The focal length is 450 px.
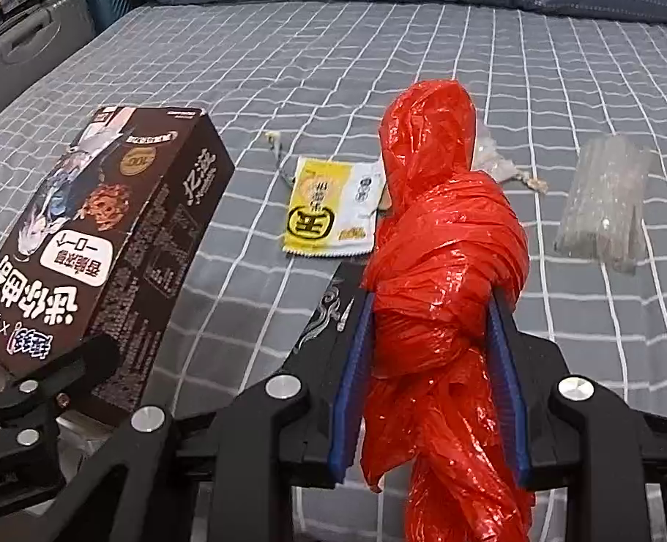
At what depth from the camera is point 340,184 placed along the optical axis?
1.319ft

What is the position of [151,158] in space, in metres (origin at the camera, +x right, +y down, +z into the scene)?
(-0.087, -0.048, 0.195)

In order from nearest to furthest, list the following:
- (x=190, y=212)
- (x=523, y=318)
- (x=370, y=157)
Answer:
(x=190, y=212) < (x=523, y=318) < (x=370, y=157)

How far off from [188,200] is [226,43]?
26.70 inches

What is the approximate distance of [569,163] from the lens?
15.15 inches

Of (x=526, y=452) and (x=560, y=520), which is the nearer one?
(x=526, y=452)

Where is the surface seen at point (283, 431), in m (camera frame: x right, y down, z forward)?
(-0.010, 0.028, 0.076)

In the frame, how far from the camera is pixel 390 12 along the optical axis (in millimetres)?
752

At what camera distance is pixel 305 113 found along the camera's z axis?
0.52 m

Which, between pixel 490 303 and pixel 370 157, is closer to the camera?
pixel 490 303

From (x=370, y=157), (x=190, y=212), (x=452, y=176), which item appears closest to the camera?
(x=452, y=176)

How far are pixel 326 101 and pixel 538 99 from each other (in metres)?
0.27

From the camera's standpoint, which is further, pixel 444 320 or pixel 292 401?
pixel 444 320

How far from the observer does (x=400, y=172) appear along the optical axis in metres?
0.15

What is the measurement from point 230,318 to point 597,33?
0.76m

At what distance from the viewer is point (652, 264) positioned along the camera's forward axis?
11.60 inches

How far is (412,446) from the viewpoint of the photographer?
112 mm

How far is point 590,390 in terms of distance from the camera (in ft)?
0.23

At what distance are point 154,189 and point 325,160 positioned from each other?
28.3cm

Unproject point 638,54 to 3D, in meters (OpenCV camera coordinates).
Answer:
(0.486, -0.343, 0.546)

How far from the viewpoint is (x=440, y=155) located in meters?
0.14

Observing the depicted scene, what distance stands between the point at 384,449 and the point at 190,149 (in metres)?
0.15

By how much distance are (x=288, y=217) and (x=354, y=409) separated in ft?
1.04
